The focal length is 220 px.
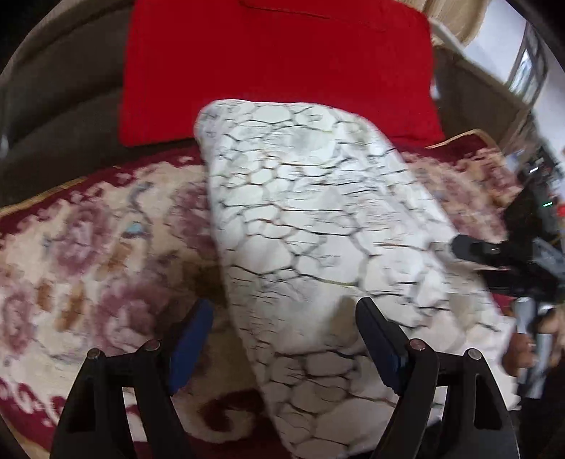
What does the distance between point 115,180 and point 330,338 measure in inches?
14.49

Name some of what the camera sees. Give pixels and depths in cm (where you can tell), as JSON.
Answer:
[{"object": "folded white garment", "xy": [312, 225], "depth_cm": 17.1}, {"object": "red cushion", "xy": [276, 66], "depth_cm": 35.8}, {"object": "floral blanket", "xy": [86, 253]}]

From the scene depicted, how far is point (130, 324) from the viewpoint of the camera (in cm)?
16.1

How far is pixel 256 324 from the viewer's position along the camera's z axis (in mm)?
139

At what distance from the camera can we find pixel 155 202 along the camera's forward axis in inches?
9.86

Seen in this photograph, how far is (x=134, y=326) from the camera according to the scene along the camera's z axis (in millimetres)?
161

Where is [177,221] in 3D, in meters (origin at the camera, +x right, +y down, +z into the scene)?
(-0.123, -0.011, 0.237)

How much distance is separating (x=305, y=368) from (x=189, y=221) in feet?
0.651

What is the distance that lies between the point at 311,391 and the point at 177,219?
0.224m

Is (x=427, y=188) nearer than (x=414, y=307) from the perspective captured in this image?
No

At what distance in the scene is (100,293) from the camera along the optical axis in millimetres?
172

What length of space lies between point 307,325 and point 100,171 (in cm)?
42.3

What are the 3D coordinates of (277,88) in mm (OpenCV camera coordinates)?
(-10, -283, 375)

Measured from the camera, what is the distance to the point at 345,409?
9.1 cm

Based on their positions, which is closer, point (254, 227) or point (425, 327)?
point (425, 327)

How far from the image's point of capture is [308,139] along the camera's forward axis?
22.3cm

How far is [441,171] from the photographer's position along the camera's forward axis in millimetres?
440

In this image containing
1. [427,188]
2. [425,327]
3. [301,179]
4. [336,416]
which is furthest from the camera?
[427,188]
